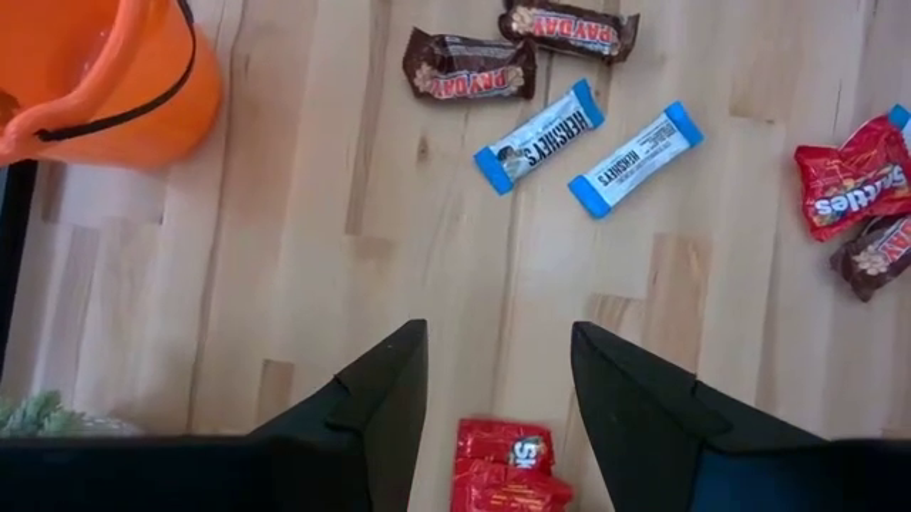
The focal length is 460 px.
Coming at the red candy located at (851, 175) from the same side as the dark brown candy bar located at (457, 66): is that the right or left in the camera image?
Left.
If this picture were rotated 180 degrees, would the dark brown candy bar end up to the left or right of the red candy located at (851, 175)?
Right.
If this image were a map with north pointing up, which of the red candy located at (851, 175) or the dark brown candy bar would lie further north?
The dark brown candy bar.
